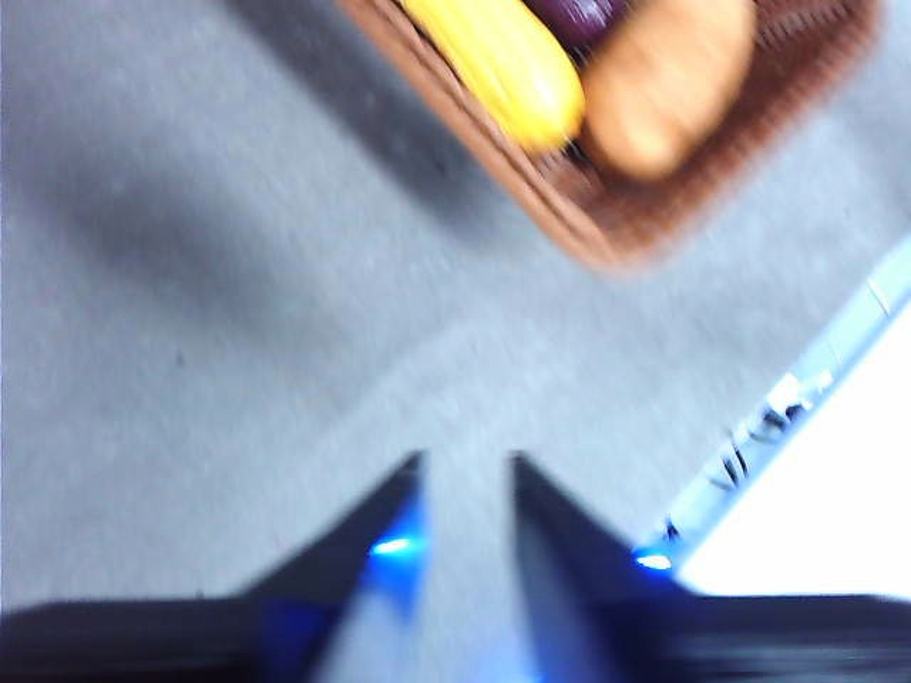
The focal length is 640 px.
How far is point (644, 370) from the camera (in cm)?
41.0
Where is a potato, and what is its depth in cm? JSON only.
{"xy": [662, 81], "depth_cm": 33.3}
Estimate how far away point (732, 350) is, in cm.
42.9
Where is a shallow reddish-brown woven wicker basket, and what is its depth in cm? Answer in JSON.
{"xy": [830, 39], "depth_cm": 34.2}
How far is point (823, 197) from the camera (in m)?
0.480
